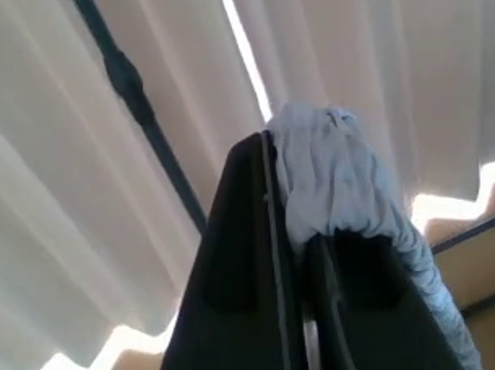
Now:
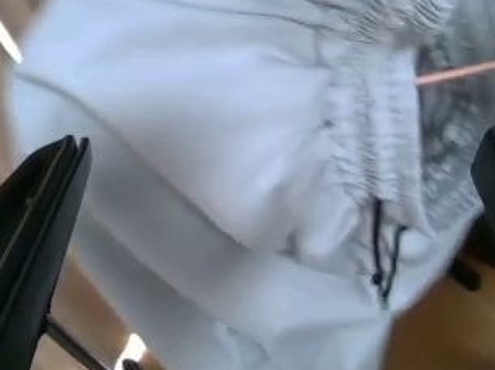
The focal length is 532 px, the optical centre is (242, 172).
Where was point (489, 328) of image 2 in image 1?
out of view
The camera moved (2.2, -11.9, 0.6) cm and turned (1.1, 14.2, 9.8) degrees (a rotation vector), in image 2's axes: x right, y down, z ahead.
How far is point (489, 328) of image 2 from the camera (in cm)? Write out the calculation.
Same point in image 1: out of view, so can't triangulate
Estimated depth: about 116.7 cm
